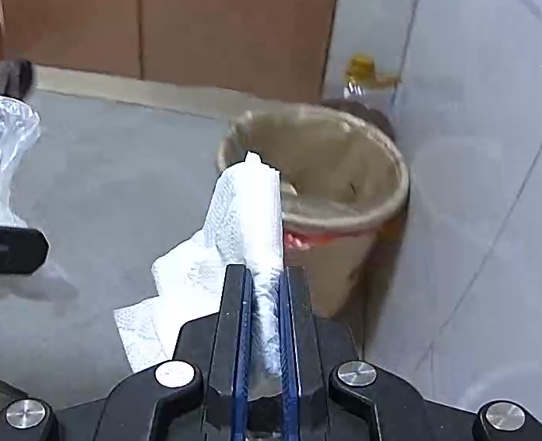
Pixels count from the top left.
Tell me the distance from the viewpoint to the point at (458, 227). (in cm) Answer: approx. 42.4 centimetres
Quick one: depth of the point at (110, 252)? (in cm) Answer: approx. 85.3 centimetres
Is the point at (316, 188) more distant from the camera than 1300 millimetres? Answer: no
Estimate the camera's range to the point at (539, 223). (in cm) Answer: approx. 26.5 centimetres
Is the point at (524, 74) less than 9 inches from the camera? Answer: no
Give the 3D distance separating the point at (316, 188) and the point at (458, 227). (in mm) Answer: approx. 412 millimetres
